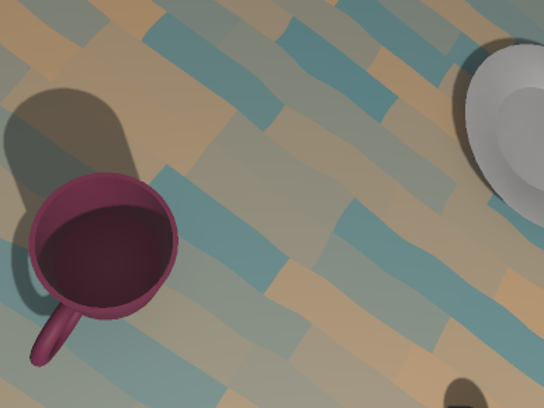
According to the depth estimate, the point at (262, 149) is 43 centimetres from the camera.
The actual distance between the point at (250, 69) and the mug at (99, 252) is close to 20 centimetres.
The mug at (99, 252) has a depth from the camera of 37 centimetres.
